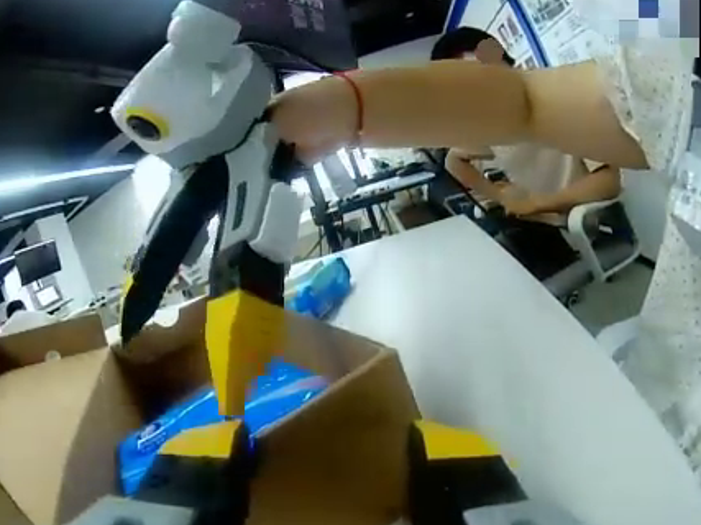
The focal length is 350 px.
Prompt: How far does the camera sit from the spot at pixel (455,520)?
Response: Close to 6.0 cm.

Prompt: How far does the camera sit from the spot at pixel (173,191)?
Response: Close to 18.9 cm.

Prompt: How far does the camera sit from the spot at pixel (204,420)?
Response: Close to 17.5 cm.

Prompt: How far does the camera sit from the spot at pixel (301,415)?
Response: Close to 10.9 cm.

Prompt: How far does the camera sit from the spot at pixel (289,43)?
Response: Close to 81.5 cm.

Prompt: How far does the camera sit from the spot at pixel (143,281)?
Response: Close to 18.8 cm.

